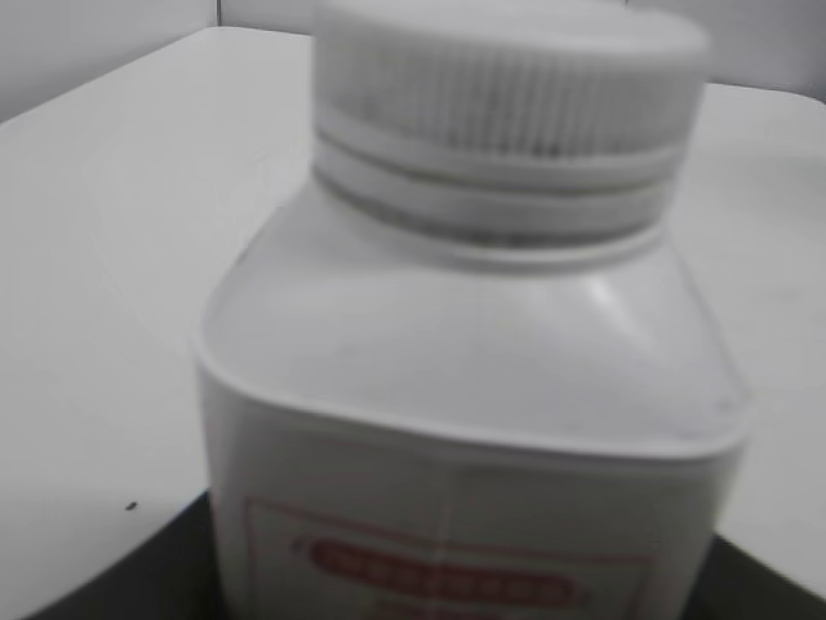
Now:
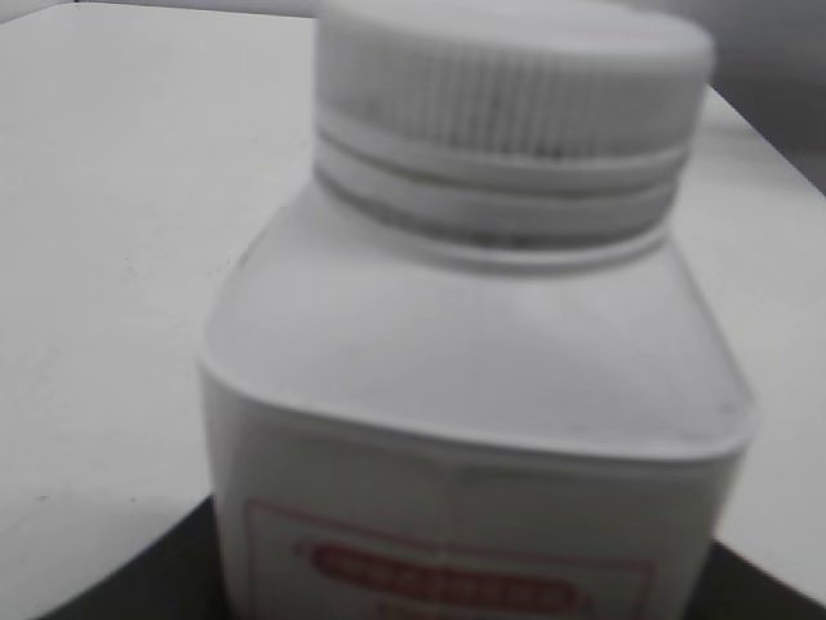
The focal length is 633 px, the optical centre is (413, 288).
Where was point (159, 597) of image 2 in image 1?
on the gripper
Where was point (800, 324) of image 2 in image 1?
out of view
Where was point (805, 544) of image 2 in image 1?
out of view
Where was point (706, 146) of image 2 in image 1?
out of view
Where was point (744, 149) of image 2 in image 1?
out of view
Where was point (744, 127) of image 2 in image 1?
out of view
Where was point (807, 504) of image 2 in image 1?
out of view
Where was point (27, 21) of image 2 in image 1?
[196, 42]
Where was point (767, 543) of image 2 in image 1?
out of view
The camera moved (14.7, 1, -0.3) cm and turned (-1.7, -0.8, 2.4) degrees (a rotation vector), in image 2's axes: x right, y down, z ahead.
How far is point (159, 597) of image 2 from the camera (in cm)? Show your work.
Same point in image 1: it moves with the camera, so can't triangulate
Depth ≈ 7.0 cm
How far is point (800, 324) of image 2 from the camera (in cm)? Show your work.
Same point in image 1: out of view, so can't triangulate
Depth ≈ 23.8 cm
